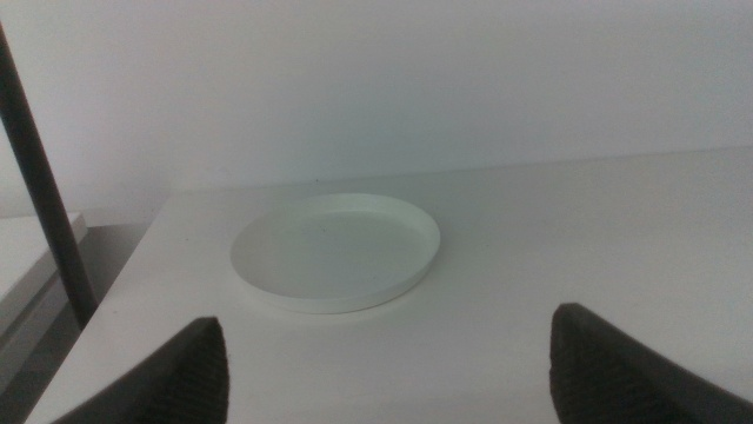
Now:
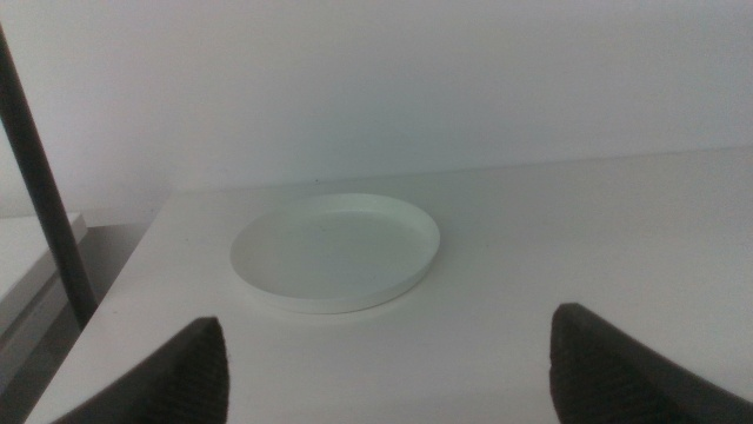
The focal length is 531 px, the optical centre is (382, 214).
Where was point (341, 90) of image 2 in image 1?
[342, 89]
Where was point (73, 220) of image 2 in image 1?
[73, 220]
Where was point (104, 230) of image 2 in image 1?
[104, 230]
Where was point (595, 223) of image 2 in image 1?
[596, 223]
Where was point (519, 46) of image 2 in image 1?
[520, 46]
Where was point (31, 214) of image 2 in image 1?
[30, 214]
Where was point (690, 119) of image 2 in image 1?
[690, 119]
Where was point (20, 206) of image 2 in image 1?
[20, 206]
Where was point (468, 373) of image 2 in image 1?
[469, 374]
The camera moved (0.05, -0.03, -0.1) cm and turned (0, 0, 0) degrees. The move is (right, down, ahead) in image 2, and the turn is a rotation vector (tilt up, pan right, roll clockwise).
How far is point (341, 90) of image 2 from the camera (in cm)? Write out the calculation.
Same point in image 1: (342, 89)
Lens distortion: small
With the camera's turn undone = (342, 89) rotated by (0, 0, 0) degrees = (342, 89)
Parallax in x = 342 - 341 = 1 px, too small to triangulate
Estimated depth ≈ 59.6 cm
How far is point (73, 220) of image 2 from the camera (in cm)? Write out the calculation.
Same point in image 1: (73, 220)
Lens distortion: small
With the camera's turn undone = (73, 220) rotated by (0, 0, 0) degrees = (73, 220)
Parallax in x = 73 - 73 = 0 px, too small to triangulate
Estimated depth ≈ 58.2 cm
